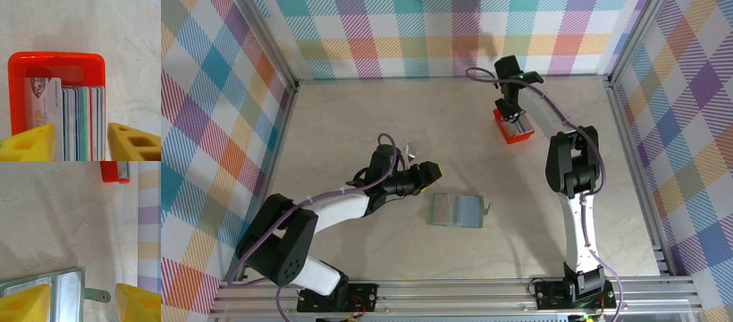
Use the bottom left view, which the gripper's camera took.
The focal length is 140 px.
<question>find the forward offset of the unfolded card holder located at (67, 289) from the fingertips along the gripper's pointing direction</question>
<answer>83mm</answer>
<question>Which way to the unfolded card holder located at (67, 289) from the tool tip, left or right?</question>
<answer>left</answer>
